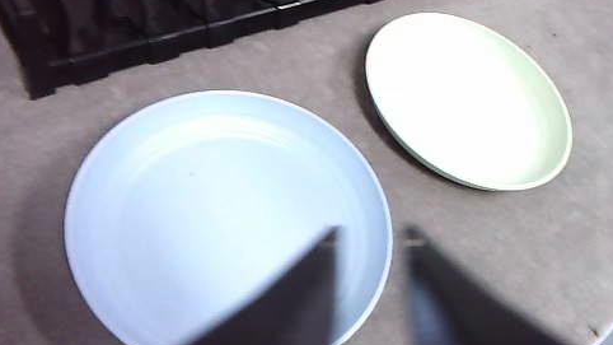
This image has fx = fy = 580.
Is the green plate at (x=472, y=96) positioned less than 11 in from the arm's fingertips?
Options: No | Yes
No

Which direction and how far sideways to align the fingertips with the blue plate at (x=209, y=204)?
Options: right 4.3 in | left 4.3 in
left 4.3 in

Estimate depth: the blue plate at (x=209, y=204).
Options: 3.5 in | 15.2 in | 7.3 in | 1.7 in
15.2 in

